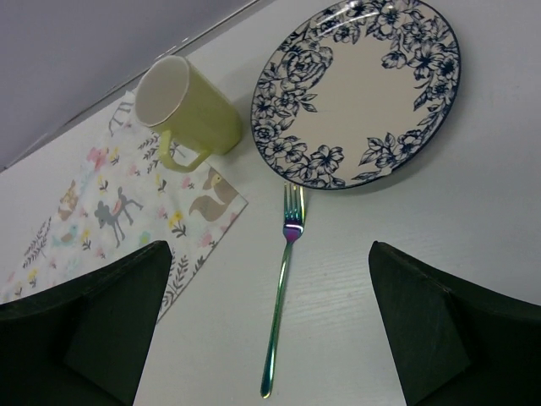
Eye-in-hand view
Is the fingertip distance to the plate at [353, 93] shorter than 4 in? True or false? false
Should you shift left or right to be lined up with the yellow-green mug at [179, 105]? left
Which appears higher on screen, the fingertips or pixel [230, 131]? pixel [230, 131]
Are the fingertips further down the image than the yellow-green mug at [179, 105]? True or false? true
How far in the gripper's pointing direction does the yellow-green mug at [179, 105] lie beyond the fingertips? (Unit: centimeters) 19.8 cm
